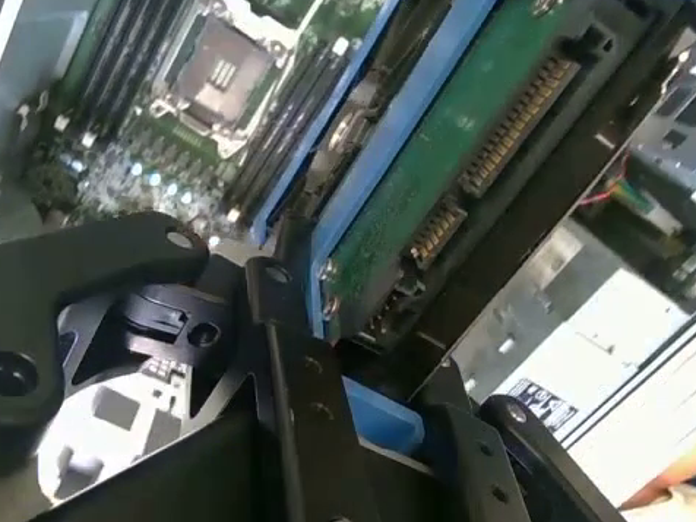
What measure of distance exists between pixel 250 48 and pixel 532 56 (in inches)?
13.54

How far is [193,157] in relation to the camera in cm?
43.4

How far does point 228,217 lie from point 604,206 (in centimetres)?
27.1

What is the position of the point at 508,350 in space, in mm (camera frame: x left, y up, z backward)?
(-104, -58, -376)

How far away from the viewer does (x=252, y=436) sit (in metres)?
0.078

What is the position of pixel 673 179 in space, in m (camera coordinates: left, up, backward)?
(-0.211, 0.053, -0.387)

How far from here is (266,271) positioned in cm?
11.0

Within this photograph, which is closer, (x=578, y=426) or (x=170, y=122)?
(x=578, y=426)

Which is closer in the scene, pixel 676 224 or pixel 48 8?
pixel 48 8

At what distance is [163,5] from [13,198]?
0.530ft

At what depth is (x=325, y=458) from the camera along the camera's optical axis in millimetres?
71

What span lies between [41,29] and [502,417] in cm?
34.1

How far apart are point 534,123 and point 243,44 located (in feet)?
1.146

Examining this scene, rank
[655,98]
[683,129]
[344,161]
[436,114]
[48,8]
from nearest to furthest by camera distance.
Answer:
[655,98]
[436,114]
[344,161]
[48,8]
[683,129]

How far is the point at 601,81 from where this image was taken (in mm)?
93

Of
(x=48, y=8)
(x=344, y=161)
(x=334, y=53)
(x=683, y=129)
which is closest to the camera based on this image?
(x=344, y=161)

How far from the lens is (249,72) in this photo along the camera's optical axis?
0.412 m

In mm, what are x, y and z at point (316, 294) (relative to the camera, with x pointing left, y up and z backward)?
(6, -7, -117)

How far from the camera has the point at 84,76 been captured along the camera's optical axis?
1.322ft

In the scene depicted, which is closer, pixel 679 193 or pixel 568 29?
pixel 568 29

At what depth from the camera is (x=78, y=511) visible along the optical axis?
5.7cm

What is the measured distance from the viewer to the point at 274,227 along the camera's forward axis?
0.594 feet

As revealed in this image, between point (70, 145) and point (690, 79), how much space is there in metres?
0.420
